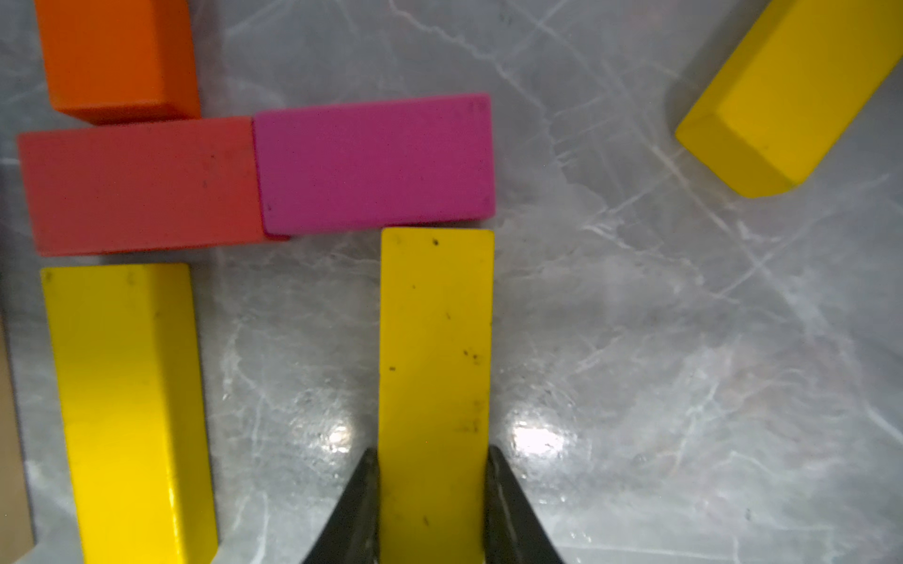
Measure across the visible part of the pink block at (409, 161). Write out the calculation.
Physical size: about 6.0 cm
Opposite edges: (259, 174), (492, 155)
Size in pixels = sqrt((492 - 259)^2 + (174 - 155)^2) = 234 px
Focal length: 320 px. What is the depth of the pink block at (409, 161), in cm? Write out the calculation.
Distance from the camera = focal length * physical size / size in pixels = 320 * 6.0 / 234 = 8.2 cm
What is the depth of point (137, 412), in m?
0.088
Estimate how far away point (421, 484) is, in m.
0.081
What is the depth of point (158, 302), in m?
0.086
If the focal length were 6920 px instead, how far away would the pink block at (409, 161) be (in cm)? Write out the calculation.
Distance from the camera = focal length * physical size / size in pixels = 6920 * 6.0 / 234 = 177.4 cm
